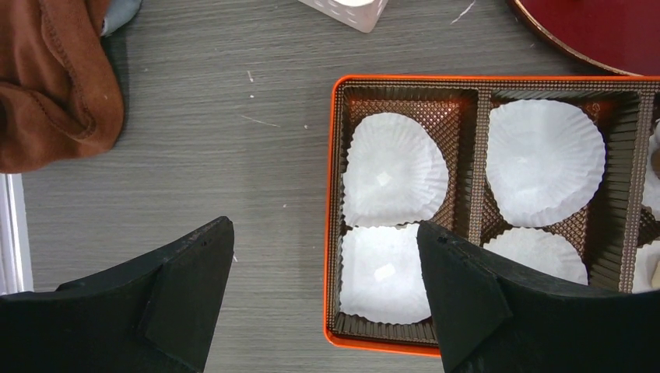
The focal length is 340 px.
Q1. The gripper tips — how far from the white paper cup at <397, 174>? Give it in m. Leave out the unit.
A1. 0.149

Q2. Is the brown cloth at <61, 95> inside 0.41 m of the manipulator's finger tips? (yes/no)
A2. yes

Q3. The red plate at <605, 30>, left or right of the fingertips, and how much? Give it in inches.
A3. 8.5 right

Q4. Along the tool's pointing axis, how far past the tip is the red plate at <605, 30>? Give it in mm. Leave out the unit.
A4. 177

